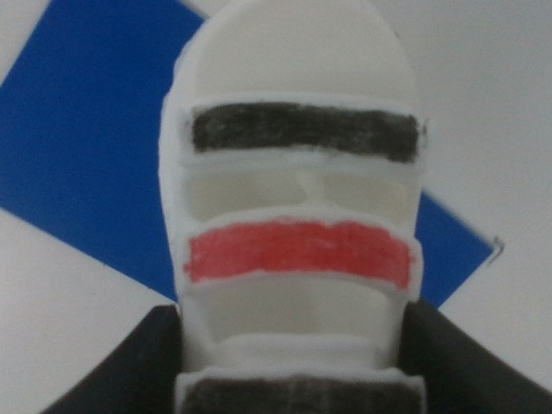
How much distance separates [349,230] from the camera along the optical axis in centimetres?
8.1

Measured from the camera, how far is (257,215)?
3.17 inches

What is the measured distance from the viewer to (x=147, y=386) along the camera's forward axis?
88 millimetres

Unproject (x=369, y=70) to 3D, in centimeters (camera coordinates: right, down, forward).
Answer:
(1.5, -2.3, 8.6)

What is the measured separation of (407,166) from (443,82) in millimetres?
76

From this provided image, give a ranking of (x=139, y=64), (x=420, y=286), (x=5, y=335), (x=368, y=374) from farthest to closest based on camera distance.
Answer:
1. (x=420, y=286)
2. (x=5, y=335)
3. (x=139, y=64)
4. (x=368, y=374)

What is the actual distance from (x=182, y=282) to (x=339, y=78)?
42mm

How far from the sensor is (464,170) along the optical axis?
233 mm

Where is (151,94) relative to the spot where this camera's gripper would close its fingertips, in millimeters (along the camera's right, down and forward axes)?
(-50, -73, 73)

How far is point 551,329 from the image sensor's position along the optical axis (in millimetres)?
284

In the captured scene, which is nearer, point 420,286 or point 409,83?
point 409,83

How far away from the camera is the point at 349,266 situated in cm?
8.1

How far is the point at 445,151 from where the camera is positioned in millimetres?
227

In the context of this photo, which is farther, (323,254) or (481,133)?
(481,133)

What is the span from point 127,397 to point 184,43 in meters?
0.14

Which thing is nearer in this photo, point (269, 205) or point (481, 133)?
point (269, 205)

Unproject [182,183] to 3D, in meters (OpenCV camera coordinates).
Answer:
(-0.015, -0.004, 0.085)

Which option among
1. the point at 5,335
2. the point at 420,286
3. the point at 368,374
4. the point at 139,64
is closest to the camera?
the point at 368,374

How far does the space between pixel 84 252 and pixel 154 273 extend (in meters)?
0.03

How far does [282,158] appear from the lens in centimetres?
8.1

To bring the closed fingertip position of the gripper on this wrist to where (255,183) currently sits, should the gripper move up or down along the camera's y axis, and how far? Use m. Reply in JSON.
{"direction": "up", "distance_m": 0.035}

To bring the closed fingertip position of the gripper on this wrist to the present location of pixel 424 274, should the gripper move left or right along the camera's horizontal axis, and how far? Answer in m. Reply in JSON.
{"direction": "right", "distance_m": 0.066}

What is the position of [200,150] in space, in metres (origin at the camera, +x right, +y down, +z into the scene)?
(-0.012, -0.009, 0.083)

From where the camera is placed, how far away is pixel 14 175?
19.2 cm

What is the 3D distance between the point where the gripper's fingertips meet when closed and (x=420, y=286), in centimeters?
14.2

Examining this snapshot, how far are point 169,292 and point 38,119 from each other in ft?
0.28

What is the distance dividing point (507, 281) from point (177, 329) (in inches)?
8.18
